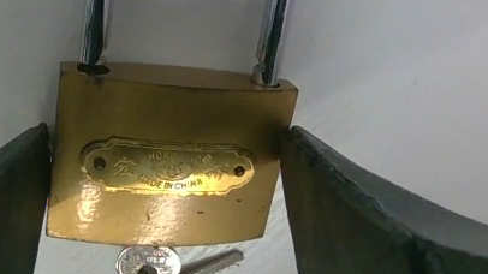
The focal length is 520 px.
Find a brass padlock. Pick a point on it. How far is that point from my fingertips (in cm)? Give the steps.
Where the fingertips would meet: pixel (163, 136), depth ≈ 15.0 cm
Brass padlock: pixel (170, 130), depth ≈ 13.6 cm
Ahead = object depth − fingertip depth = 13.6 − 15.0 = -1.4 cm
Right of the fingertips ≈ 0.2 cm
Down from the fingertips ≈ -0.3 cm
Distance = √(ahead² + right² + down²) = √((-1.4)² + 0.2² + (-0.3)²) = 1.4 cm
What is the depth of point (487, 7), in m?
0.157
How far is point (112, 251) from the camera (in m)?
0.168
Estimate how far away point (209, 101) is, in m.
0.135
